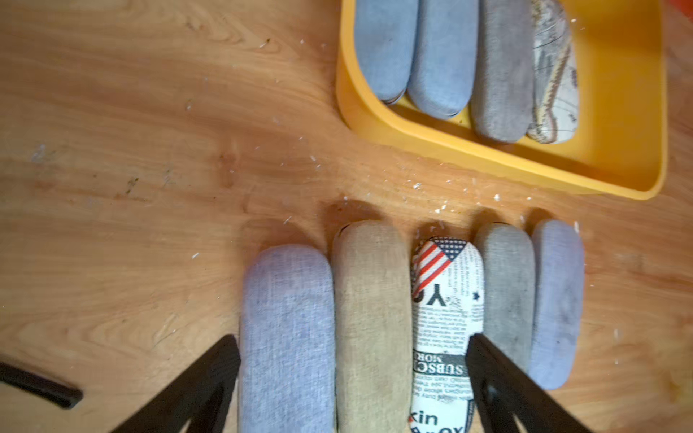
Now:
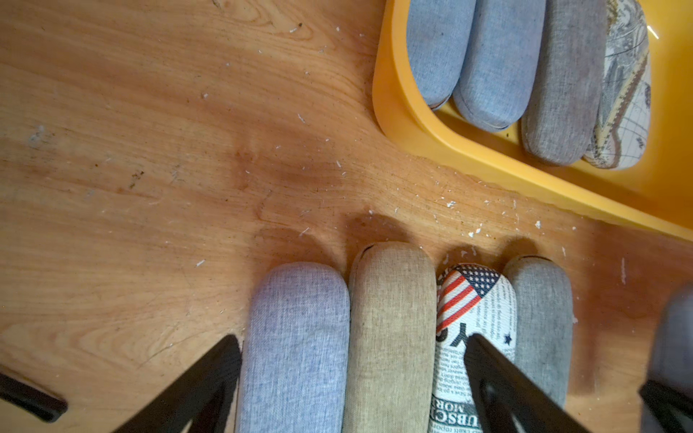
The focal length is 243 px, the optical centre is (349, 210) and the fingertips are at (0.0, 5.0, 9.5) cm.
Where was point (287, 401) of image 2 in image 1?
[283, 364]
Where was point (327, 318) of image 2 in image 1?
[313, 289]
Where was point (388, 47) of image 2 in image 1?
[341, 53]
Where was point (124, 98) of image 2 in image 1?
[116, 115]
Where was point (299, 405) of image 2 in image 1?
[294, 367]
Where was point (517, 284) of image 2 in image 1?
[485, 243]
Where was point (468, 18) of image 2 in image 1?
[412, 25]
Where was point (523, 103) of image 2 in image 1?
[467, 91]
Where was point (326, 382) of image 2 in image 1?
[317, 346]
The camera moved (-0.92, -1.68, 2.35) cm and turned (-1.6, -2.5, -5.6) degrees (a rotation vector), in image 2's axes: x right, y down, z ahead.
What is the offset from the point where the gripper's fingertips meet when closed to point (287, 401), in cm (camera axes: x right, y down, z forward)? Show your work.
Match in image 1: (283, 364)
Lens distortion: small
Corrected for the turn = (283, 364) rotated by (1.6, 2.5, 5.6) degrees = (281, 346)
Disparity in y = 346 - 401 = -55 px
Pixels from centre = 346 - 210 = 136 px
Depth = (focal length · move down - pixels from centre · move ahead) / disparity = (243 · (-1.68) - 136 · 2.35) / (-55) = (-408.24 - 319.6) / (-55) = -727.84 / (-55) = 13.2 cm
Right of the camera ≈ -3.3 cm
Down from the camera ≈ 9.8 cm
From the fingertips = (right, down, depth) - fingertips = (-3.3, 9.8, 13.2) - (0.0, 5.0, 9.5) = (-3.3, 4.8, 3.7) cm
Is that point where the fingertips would close? no
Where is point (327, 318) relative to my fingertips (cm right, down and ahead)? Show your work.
Match in image 1: (313, 289)
Lens distortion: small
Corrected for the turn = (313, 289) rotated by (1.6, 2.5, 5.6) degrees = (317, 278)
Disparity in y = 278 - 318 = -40 px
Pixels from centre = 278 - 210 = 68 px
Depth = (focal length · move down - pixels from centre · move ahead) / disparity = (243 · (-1.68) - 68 · 2.35) / (-40) = (-408.24 - 159.8) / (-40) = -568.04 / (-40) = 14.2 cm
Right of the camera ≈ -1.2 cm
Down from the camera ≈ 5.9 cm
From the fingertips = (right, down, depth) - fingertips = (-1.2, 5.9, 14.2) - (0.0, 5.0, 9.5) = (-1.2, 0.9, 4.7) cm
Is that point where the fingertips would close? no
